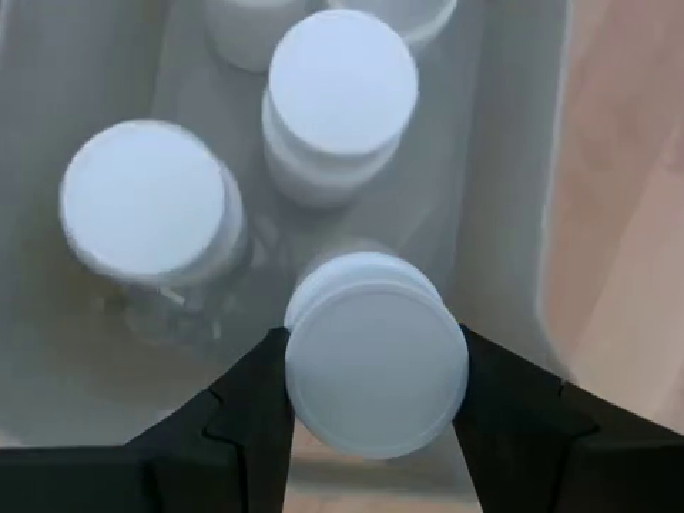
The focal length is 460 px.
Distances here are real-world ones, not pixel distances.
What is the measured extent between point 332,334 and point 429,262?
97 mm

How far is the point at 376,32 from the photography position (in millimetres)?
100

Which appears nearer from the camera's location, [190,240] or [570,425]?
[570,425]

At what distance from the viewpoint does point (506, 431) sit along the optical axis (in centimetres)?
7.4

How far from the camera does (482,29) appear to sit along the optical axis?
18.0 cm

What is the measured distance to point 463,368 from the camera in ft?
0.290

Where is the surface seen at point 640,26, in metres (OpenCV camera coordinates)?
(0.120, -0.092, 0.190)

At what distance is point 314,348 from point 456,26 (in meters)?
0.149

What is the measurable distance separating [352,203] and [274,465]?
10.4 centimetres

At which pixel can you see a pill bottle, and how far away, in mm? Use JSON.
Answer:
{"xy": [375, 362], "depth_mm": 86}

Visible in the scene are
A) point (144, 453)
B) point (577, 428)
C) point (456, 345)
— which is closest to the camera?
point (144, 453)

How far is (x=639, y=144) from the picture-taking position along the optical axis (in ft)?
0.617

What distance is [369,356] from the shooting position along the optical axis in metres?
0.086

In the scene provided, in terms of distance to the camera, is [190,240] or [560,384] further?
[190,240]

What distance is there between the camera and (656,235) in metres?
0.187

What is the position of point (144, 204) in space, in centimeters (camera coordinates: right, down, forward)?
(-4.2, -1.1, 9.5)

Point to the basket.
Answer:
(510, 214)

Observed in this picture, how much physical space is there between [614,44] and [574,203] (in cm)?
6.6

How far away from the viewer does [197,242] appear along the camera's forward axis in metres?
0.096
